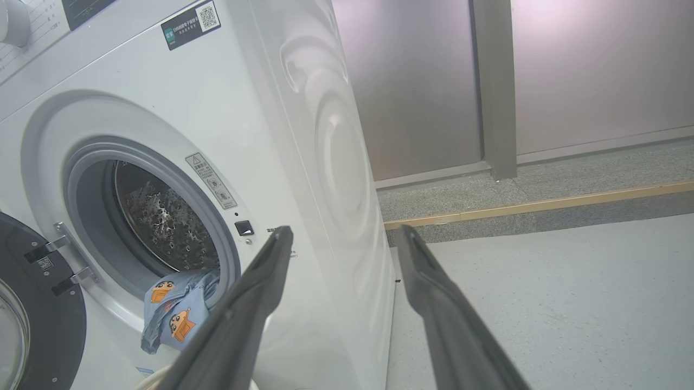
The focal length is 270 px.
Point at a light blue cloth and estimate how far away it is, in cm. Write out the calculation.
Position in the image: (177, 312)
Opposite edges: (177, 348), (182, 272)
Span in pixels = √((182 − 177)² + (348 − 272)²) = 76 px
Actual span ≈ 14.2 cm
Distance = focal length × actual span ÷ span in pixels = 270 × 14.2 ÷ 76 = 50.4 cm
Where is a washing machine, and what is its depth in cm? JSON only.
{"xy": [181, 138], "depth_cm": 32.4}
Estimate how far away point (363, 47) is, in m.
1.13
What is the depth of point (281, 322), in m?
0.41
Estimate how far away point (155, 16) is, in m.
0.26
